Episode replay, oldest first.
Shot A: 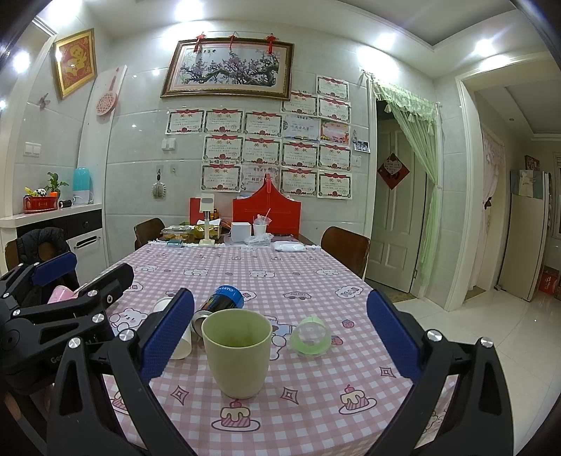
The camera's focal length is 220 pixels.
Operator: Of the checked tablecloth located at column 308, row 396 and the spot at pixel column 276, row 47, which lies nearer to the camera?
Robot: the checked tablecloth located at column 308, row 396
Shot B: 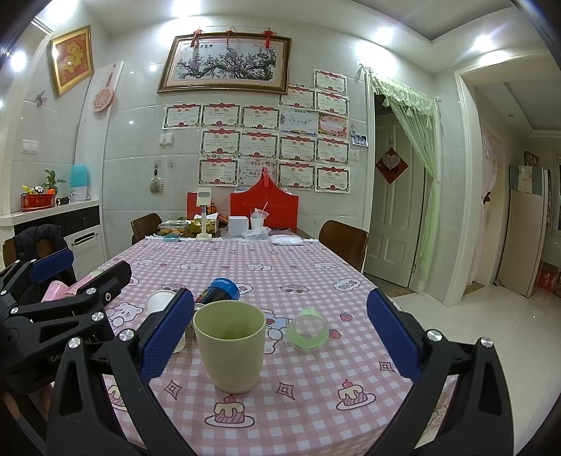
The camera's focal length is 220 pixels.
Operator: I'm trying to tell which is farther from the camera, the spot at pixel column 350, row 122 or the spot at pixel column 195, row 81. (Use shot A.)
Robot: the spot at pixel column 350, row 122
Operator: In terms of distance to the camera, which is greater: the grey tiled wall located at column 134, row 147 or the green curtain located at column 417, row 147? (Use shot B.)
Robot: the green curtain
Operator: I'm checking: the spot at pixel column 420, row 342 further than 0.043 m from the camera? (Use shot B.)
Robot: yes
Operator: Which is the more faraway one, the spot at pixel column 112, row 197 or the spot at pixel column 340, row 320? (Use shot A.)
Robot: the spot at pixel column 112, row 197
